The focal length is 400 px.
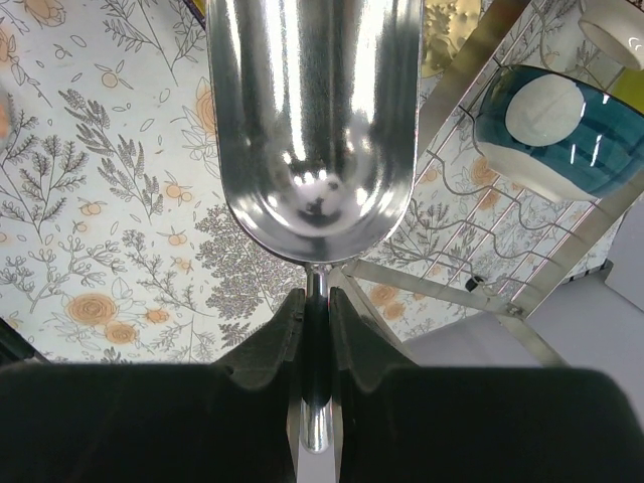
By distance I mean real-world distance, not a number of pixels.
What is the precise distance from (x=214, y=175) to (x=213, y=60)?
0.213m

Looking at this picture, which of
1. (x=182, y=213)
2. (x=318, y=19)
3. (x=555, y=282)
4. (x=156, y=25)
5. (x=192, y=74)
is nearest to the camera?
(x=318, y=19)

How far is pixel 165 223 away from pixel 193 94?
0.110 m

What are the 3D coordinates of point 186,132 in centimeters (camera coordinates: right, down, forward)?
(-9.9, -8.3, 28.8)

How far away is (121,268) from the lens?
0.340 meters

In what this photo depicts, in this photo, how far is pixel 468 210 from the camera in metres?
0.430

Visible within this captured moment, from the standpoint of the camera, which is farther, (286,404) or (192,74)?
(192,74)

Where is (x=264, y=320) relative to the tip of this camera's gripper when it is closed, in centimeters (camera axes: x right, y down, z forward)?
(-6.3, 6.3, 28.5)

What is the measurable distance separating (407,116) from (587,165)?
182 mm

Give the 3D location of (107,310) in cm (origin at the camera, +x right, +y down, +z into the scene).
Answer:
(-19.8, 5.9, 36.1)

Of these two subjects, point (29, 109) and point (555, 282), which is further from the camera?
point (555, 282)

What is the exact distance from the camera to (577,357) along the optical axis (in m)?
0.547

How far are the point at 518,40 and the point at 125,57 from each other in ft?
0.998

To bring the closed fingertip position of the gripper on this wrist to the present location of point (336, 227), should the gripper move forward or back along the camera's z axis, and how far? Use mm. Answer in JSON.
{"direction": "back", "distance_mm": 27}

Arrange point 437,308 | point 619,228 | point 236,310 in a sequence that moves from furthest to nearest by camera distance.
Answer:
point 619,228, point 437,308, point 236,310

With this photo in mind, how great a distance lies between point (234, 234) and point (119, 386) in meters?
0.329

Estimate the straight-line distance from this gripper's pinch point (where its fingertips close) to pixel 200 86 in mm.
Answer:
197

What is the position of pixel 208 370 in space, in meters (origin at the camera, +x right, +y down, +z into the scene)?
(-0.011, 0.012, 0.038)

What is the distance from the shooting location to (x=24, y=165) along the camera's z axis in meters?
0.267

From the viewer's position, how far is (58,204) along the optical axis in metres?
0.291

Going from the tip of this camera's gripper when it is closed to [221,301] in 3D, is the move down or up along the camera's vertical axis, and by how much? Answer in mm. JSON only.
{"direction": "down", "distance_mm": 37}

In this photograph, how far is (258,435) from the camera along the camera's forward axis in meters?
0.054

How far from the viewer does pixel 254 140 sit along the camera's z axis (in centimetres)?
11.5

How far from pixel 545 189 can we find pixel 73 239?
1.150 feet

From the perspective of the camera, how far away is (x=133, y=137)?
27.9 cm

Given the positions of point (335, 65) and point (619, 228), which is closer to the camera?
point (335, 65)

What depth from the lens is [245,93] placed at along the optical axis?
0.364ft
